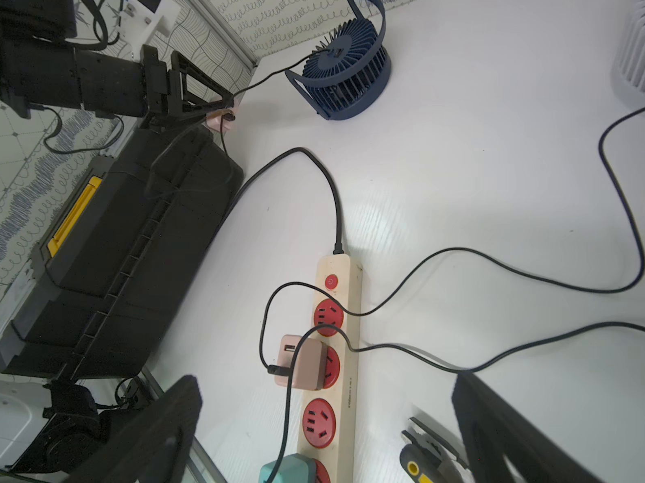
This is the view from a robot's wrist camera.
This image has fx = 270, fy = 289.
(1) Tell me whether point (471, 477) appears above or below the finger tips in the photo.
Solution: below
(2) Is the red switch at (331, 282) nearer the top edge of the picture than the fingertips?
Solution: yes
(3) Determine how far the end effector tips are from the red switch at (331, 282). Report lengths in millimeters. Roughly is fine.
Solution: 217
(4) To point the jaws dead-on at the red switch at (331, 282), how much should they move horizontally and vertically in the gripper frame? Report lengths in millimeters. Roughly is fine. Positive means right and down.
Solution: (6, 97)
